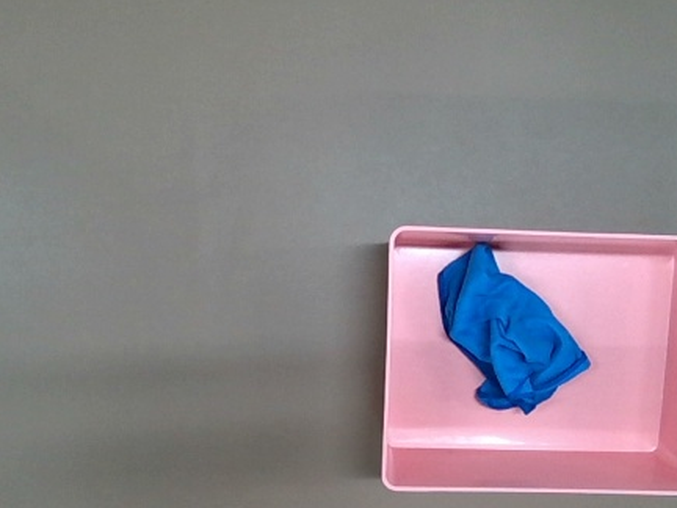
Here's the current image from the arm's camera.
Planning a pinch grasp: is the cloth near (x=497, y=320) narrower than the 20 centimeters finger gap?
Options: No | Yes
Yes
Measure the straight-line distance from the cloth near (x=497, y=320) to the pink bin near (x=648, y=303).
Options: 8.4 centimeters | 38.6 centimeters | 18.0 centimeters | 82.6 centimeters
18.0 centimeters
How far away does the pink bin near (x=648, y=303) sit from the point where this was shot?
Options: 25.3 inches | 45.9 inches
25.3 inches
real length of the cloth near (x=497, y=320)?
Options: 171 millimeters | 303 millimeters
171 millimeters
